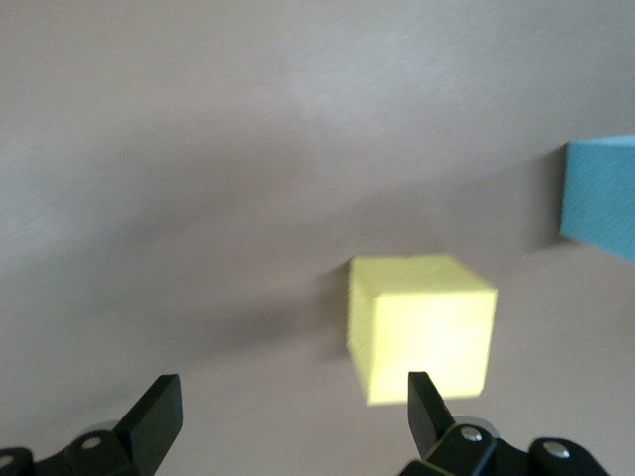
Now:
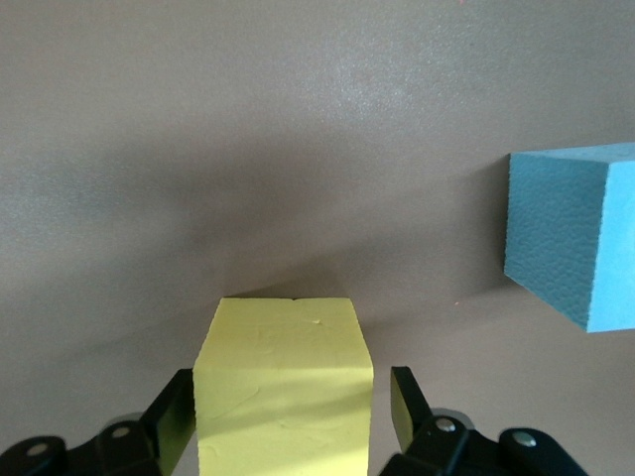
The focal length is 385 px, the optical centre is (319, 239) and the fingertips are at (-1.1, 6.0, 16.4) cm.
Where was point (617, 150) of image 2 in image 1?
out of view
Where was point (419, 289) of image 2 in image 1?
[496, 247]
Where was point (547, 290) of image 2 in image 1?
[601, 240]
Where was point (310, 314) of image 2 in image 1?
[428, 264]
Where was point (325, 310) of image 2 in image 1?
[438, 261]
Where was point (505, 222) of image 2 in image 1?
[561, 195]
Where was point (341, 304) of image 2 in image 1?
[446, 257]
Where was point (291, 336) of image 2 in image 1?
[427, 275]
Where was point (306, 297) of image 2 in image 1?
[416, 253]
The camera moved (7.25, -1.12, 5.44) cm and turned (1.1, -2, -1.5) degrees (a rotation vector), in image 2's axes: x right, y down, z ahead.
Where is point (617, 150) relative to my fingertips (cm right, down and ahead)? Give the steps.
Match in image 1: out of view, so can't triangulate
Depth ~ 15.0 cm
Right of the camera = (x - centre x) * depth / focal length = (617 - 319) * 15.0 / 385 = 11.6 cm
Down from the camera = (y - centre y) * depth / focal length = (150 - 239) * 15.0 / 385 = -3.5 cm
Offset = (right, down, depth) - fingertips = (11.6, -3.5, 15.0) - (-1.1, 6.0, 16.4) = (12.7, -9.5, -1.4) cm
Would closing now pinch that exact spot? no
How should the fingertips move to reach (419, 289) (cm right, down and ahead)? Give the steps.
Match in image 1: (496, 247)
Lens distortion: small
Corrected for the turn = (496, 247) rotated by (-1.1, 2, 1.5) degrees = (512, 259)
Shift in x = 512 - 419 = 93 px
Pixels from centre = 512 - 319 = 193 px
Depth = (focal length * move right - pixels from centre * move ahead) / shift = (385 * 7.25 - 193 * 5.44) / 93 = (2791.25 - 1049.92) / 93 = 1741.33 / 93 = 18.7 cm
Right of the camera = (x - centre x) * depth / focal length = (419 - 319) * 18.7 / 385 = 4.9 cm
Down from the camera = (y - centre y) * depth / focal length = (289 - 239) * 18.7 / 385 = 2.4 cm
Offset = (right, down, depth) - fingertips = (4.9, 2.4, 18.7) - (-1.1, 6.0, 16.4) = (6.0, -3.6, 2.3) cm
Would closing now pinch that exact spot? no
